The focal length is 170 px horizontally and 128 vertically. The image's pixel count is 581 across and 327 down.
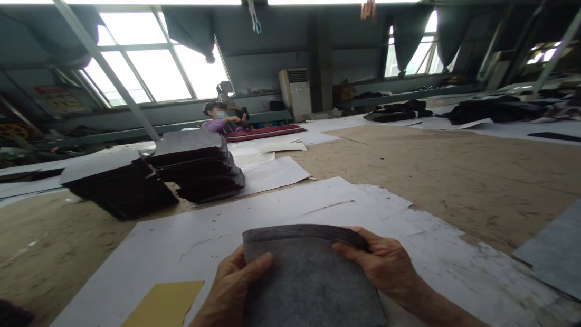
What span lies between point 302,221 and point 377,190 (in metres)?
0.227

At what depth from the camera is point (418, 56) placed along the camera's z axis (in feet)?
15.960

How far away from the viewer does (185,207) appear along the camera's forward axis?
0.495 meters

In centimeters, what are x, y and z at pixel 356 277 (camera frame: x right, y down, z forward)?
(8.3, 19.2, 20.4)

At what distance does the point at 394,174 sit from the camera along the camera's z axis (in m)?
0.513

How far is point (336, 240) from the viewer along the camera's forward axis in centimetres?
21.0

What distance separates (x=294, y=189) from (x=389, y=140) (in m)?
0.627

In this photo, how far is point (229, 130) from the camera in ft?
5.924

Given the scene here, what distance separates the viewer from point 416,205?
36.3 cm

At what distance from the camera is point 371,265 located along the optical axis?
177 millimetres

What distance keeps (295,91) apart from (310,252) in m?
4.462

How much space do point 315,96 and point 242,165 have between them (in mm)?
3848

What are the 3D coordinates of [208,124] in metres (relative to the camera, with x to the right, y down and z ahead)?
(-0.708, -0.444, 1.494)

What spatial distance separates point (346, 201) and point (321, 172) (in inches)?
8.01

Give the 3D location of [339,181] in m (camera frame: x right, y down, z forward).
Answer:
(0.151, 0.073, 0.516)

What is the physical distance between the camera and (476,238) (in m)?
0.267

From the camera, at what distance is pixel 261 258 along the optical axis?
0.209 meters
